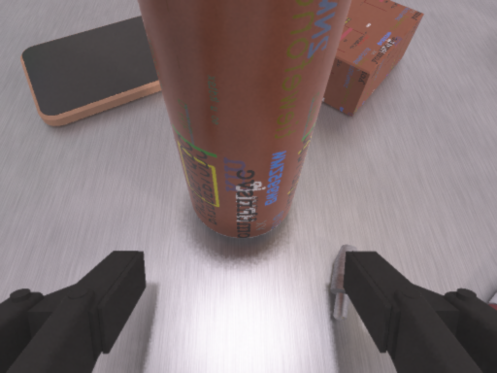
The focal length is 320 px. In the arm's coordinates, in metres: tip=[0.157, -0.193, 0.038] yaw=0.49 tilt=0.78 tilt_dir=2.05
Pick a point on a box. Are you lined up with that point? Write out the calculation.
Box: pixel (368, 50)
Spot straight below the gripper: (244, 287)
Offset right in the picture: about 0.070 m
Offset up in the picture: about 0.125 m
Picture right, in the arm's axes = (cos(yaw), sin(yaw)) = (cos(0.49), sin(0.49)) = (0.882, 0.471)
Picture up, in the arm's axes = (-sin(yaw), cos(yaw)) = (-0.471, 0.882)
Move = offset right * picture right + offset up * picture up = 0.070 * (0.882, 0.471) + 0.125 * (-0.471, 0.882) = (0.003, 0.143) m
Target = tip + move = (0.157, -0.193) + (0.003, 0.143) = (0.160, -0.050) m
Distance to move = sqrt(0.003^2 + 0.143^2) = 0.143 m
Lined up (within 0.02 m)? 0.143 >= 0.02, so no
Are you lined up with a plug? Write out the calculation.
Plug: pixel (337, 284)
Spot straight below the gripper: (244, 287)
Offset right in the picture: about 0.039 m
Offset up in the picture: about -0.001 m
Picture right, in the arm's axes = (cos(yaw), sin(yaw)) = (cos(0.49), sin(0.49)) = (0.882, 0.471)
Picture up, in the arm's axes = (-sin(yaw), cos(yaw)) = (-0.471, 0.882)
Move = offset right * picture right + offset up * picture up = 0.039 * (0.882, 0.471) + (-0.001) * (-0.471, 0.882) = (0.035, 0.017) m
Target = tip + move = (0.157, -0.193) + (0.035, 0.017) = (0.192, -0.176) m
Distance to move = sqrt(0.035^2 + 0.017^2) = 0.039 m
Lined up (within 0.02 m)? 0.039 >= 0.02, so no
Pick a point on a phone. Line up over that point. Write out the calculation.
Phone: pixel (90, 71)
Spot straight below the gripper: (244, 287)
Offset right in the picture: about -0.100 m
Offset up in the picture: about 0.135 m
Picture right, in the arm's axes = (cos(yaw), sin(yaw)) = (cos(0.49), sin(0.49)) = (0.882, 0.471)
Picture up, in the arm's axes = (-sin(yaw), cos(yaw)) = (-0.471, 0.882)
Move = offset right * picture right + offset up * picture up = -0.100 * (0.882, 0.471) + 0.135 * (-0.471, 0.882) = (-0.152, 0.072) m
Target = tip + move = (0.157, -0.193) + (-0.152, 0.072) = (0.005, -0.121) m
Distance to move = sqrt((-0.152)^2 + 0.072^2) = 0.168 m
Already lined up (within 0.02 m)? 0.168 >= 0.02, so no
